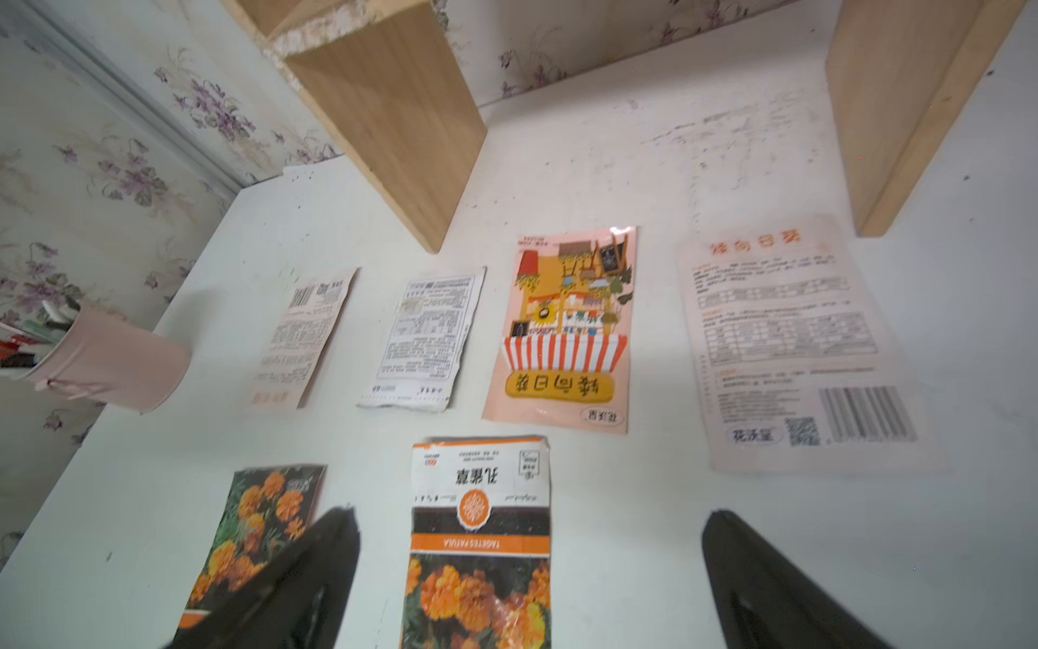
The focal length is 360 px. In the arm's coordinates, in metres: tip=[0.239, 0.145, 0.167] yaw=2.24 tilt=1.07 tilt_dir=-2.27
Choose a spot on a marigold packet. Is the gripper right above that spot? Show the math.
Marigold packet: at (477, 596)
Where the gripper would land: (616, 555)
Error right in the picture ≈ -0.092 m
Error up in the picture ≈ -0.021 m
Picture right, in the arm's axes = (cos(yaw), sin(yaw)) = (cos(2.24), sin(2.24)) = (-0.620, 0.784)
Picture up, in the arm's axes = (-sin(yaw), cos(yaw)) = (-0.784, -0.620)
Move = error right * picture right + error up * picture up = -0.092 * (-0.620, 0.784) + (-0.021) * (-0.784, -0.620) = (0.074, -0.059) m
New position = tip + move = (0.239, 0.145) + (0.074, -0.059) = (0.313, 0.086) m
Distance to move = sqrt(0.074^2 + (-0.059)^2) = 0.095 m
Lined up (within 0.02 m)? 0.095 >= 0.02, so no
